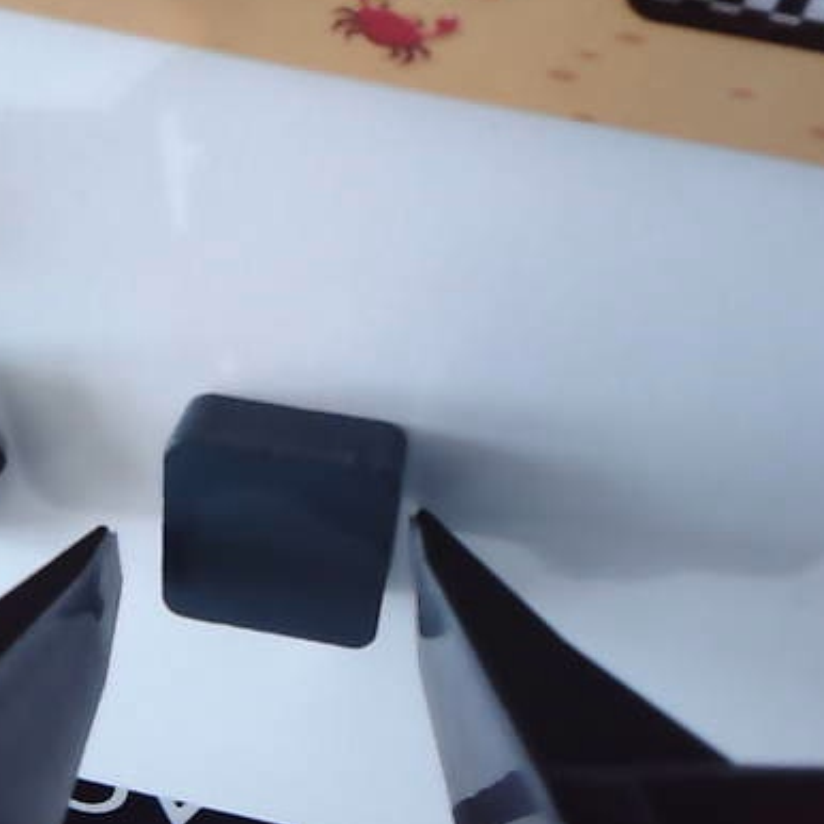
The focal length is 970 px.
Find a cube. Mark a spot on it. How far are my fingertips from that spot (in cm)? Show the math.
Where the fingertips would meet: at (261, 547), depth: about 13.7 cm
Cube: at (280, 517), depth: about 13.3 cm
Ahead = object depth - fingertip depth = 13.3 - 13.7 = -0.4 cm
Right of the fingertips: about 0.3 cm
Down from the fingertips: about -0.5 cm
Distance = sqrt(ahead^2 + right^2 + down^2) = sqrt((-0.4)^2 + 0.3^2 + (-0.5)^2) = 0.7 cm
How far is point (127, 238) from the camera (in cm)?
12.8
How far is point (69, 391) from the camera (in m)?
0.143
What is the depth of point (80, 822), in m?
0.263
